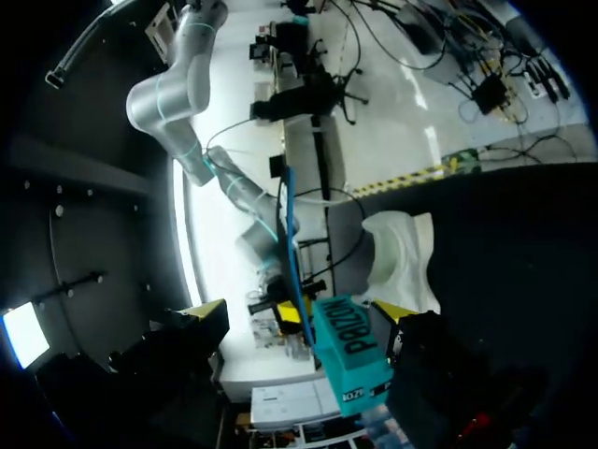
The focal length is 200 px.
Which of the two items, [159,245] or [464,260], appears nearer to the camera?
[464,260]

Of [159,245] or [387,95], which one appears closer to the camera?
[387,95]

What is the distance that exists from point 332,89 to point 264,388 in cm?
442.7

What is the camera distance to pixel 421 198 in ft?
1.026

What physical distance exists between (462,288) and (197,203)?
139.15 inches

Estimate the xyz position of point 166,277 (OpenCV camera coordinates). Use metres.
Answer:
(-2.327, 0.833, 2.819)

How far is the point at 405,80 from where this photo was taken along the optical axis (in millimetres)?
976

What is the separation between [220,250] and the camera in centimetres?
314.1

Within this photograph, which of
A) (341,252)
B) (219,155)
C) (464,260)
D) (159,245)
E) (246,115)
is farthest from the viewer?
(246,115)

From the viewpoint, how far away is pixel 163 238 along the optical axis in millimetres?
2767

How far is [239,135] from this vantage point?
120.73 inches

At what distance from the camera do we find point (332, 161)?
9.649 feet

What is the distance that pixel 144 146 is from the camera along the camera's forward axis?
2446 mm

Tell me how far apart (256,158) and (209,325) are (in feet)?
10.974

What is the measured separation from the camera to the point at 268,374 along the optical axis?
286.9cm

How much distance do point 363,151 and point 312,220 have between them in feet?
5.339

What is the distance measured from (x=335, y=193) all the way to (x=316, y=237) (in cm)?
81.2

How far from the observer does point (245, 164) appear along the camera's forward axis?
3.102m

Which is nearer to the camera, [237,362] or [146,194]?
[146,194]

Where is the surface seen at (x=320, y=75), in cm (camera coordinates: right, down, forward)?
(21.0, -153.0, 151.2)

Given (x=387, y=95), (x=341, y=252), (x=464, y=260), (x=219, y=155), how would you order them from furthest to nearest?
(x=387, y=95) → (x=341, y=252) → (x=219, y=155) → (x=464, y=260)

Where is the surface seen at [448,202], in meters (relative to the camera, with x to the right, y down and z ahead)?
(0.236, -0.043, 0.246)

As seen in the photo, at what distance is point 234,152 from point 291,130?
1090 mm
